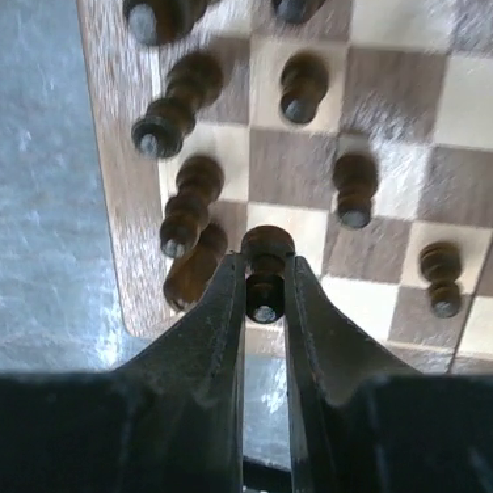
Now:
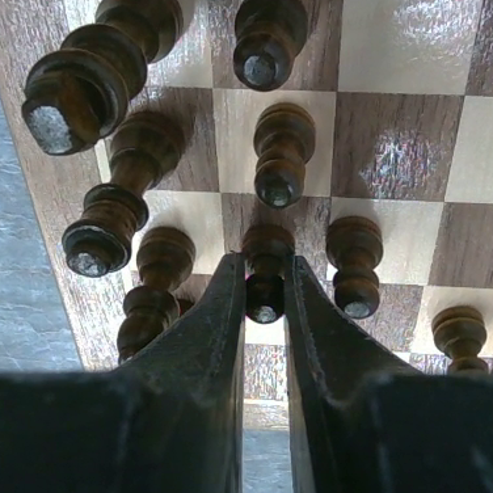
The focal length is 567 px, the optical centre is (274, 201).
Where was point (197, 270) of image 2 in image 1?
[224, 197]
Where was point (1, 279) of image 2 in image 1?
[53, 208]
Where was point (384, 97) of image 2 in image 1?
[385, 51]
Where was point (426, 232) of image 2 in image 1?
[416, 172]
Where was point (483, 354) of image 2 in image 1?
[460, 287]
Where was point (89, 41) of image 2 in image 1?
out of view
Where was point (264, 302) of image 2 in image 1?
moved
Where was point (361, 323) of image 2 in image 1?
[358, 253]
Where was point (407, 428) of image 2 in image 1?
on the gripper
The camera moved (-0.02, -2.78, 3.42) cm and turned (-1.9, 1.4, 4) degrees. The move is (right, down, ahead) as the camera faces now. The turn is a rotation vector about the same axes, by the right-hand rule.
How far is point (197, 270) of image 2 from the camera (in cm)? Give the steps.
Same point in image 1: (224, 197)
Lens distortion: small
With the camera's turn undone = (224, 197) rotated by (1.9, -1.4, -4) degrees = (209, 182)
Parallax in y = 182 - 270 = -88 px
Pixels from centre = 182 - 201 = -19 px
Depth = (focal length * move down - pixels from centre * move ahead) / parallax = (567 * (-2.78) - (-19) * 3.42) / (-88) = (-1576.26 - (-64.98)) / (-88) = -1511.28 / (-88) = 17.2 cm
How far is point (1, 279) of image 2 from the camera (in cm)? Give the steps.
Same point in image 1: (53, 208)
Lens distortion: small
With the camera's turn undone = (53, 208) rotated by (1.9, -1.4, -4) degrees = (37, 205)
Parallax in y = 205 - 279 = -74 px
Pixels from centre = 205 - 201 = 4 px
Depth = (focal length * move down - pixels from centre * move ahead) / parallax = (567 * (-2.78) - 4 * 3.42) / (-74) = (-1576.26 - 13.68) / (-74) = -1589.94 / (-74) = 21.5 cm
